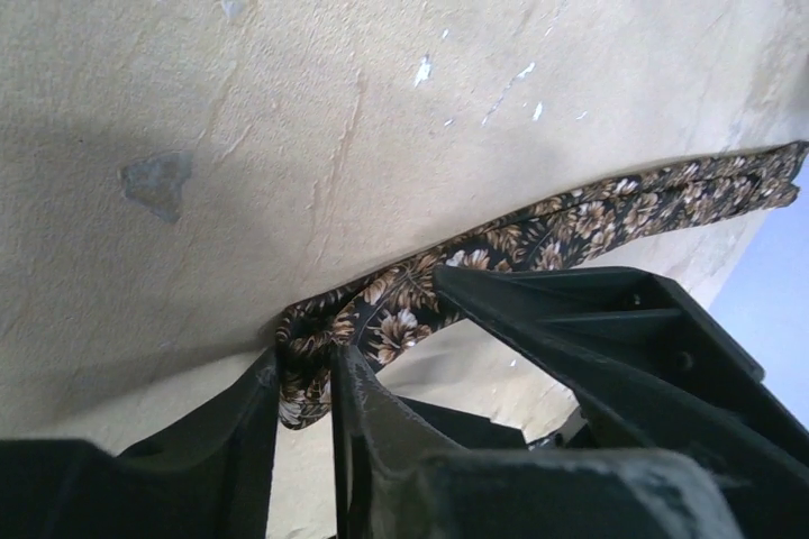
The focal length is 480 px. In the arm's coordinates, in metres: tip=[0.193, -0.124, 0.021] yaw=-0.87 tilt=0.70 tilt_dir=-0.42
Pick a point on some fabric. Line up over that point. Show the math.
Fabric: at (380, 313)
Spot straight below the gripper: (305, 347)
Offset right in the picture: about 0.031 m
Offset up in the picture: about -0.002 m
Picture right, in the arm's axes = (cos(yaw), sin(yaw)) = (cos(-0.87), sin(-0.87)) = (0.645, -0.764)
Picture up, in the arm's axes = (-sin(yaw), cos(yaw)) = (0.764, 0.645)
Move = offset right * picture right + offset up * picture up = 0.031 * (0.645, -0.764) + (-0.002) * (0.764, 0.645) = (0.018, -0.025) m
New position = tip + move = (0.193, -0.124) + (0.018, -0.025) = (0.211, -0.149) m
Distance to move = sqrt(0.018^2 + (-0.025)^2) = 0.031 m
Lined up before moving (within 0.02 m)? 0.031 >= 0.02, so no
